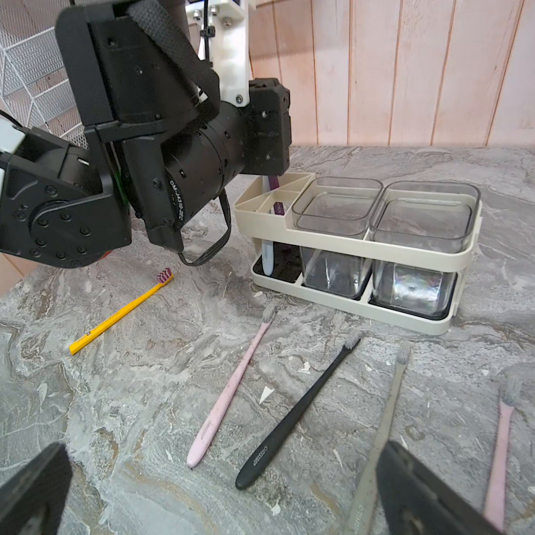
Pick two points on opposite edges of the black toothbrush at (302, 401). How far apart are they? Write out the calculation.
Actual size ~ 17.8 cm
Endpoints: (237, 488), (353, 334)
Size in pixels = sqrt((353 - 237)**2 + (488 - 334)**2) = 193 px
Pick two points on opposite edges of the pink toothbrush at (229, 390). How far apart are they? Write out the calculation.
Actual size ~ 18.8 cm
Endpoints: (188, 467), (275, 306)
Size in pixels = sqrt((275 - 188)**2 + (467 - 306)**2) = 183 px
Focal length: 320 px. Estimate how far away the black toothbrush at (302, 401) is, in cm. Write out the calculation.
Distance = focal length * actual size / size in pixels = 320 * 17.8 / 193 = 29.5 cm
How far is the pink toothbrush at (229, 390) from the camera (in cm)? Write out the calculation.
Distance = focal length * actual size / size in pixels = 320 * 18.8 / 183 = 32.9 cm
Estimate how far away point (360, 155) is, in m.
0.589
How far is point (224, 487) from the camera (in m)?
0.286
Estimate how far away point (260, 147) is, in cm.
27.2
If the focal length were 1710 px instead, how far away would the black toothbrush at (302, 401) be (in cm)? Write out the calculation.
Distance = focal length * actual size / size in pixels = 1710 * 17.8 / 193 = 157.7 cm
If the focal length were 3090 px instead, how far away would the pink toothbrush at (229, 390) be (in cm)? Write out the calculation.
Distance = focal length * actual size / size in pixels = 3090 * 18.8 / 183 = 317.4 cm
